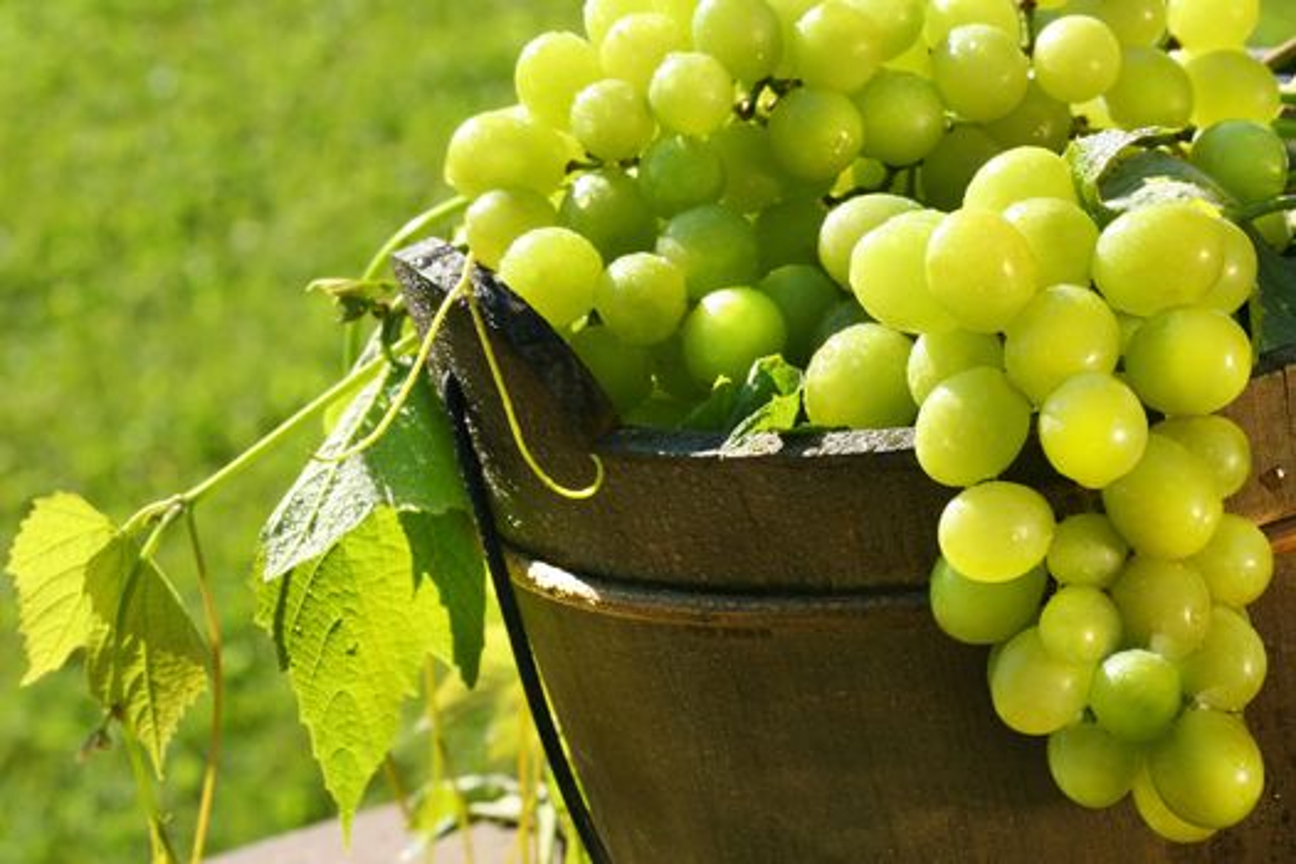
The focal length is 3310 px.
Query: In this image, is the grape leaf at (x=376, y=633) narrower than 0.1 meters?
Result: Yes
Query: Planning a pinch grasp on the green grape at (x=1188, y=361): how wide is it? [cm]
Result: 2.0 centimeters
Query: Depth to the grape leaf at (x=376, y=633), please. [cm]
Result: 64.6 centimeters
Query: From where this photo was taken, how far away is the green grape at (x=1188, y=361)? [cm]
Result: 52.0 centimeters
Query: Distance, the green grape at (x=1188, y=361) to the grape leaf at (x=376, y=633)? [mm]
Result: 193 millimeters
